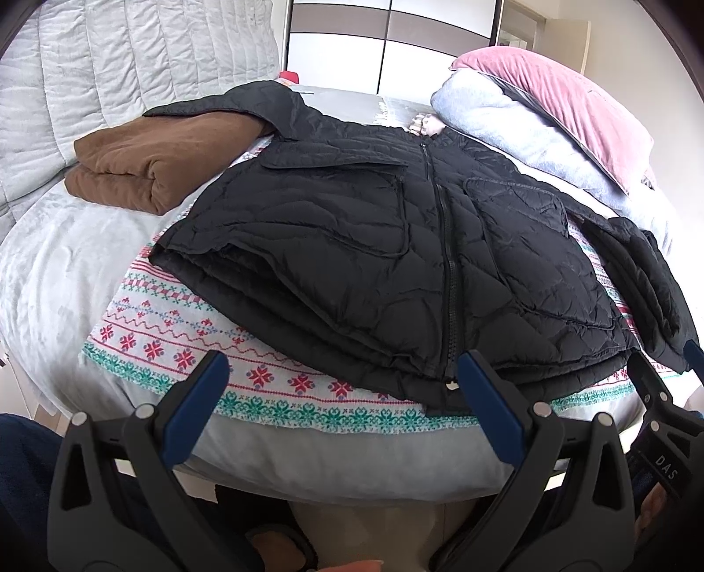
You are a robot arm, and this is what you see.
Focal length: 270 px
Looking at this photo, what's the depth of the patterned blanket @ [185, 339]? Roughly 18.3cm.
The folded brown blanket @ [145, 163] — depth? Roughly 28.8cm.
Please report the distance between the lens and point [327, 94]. Roughly 109.2cm.
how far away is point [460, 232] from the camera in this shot Roughly 29.1cm.
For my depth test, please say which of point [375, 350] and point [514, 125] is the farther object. Point [514, 125].
